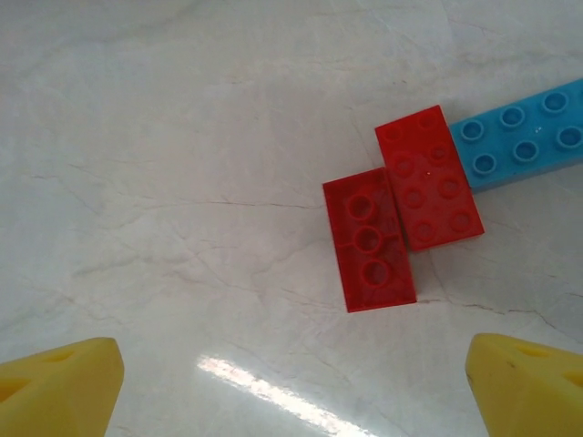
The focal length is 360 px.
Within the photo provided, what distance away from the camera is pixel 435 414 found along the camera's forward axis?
16.7 centimetres

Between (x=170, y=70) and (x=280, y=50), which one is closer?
(x=280, y=50)

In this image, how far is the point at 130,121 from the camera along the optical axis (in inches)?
10.49

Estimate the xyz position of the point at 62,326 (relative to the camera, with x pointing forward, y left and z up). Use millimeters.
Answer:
(265, 168, -80)

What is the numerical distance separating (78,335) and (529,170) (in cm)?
29.5

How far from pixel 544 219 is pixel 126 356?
0.255 metres

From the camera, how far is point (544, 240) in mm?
160

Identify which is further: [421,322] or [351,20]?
[351,20]

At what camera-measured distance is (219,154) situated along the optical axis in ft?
0.763

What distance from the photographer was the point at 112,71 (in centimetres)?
28.2

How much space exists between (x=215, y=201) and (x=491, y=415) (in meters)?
0.182

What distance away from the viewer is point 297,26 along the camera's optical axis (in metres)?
0.224

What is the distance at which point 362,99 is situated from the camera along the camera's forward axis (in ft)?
0.660

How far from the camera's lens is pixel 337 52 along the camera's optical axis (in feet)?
0.692

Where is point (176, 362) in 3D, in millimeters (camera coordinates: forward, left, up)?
(224, 70, -90)

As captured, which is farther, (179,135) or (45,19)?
(45,19)

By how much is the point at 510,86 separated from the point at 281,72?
12.7 centimetres

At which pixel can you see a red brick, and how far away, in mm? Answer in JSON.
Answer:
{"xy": [428, 177], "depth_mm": 163}

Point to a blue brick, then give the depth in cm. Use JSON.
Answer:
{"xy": [519, 136], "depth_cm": 15.2}
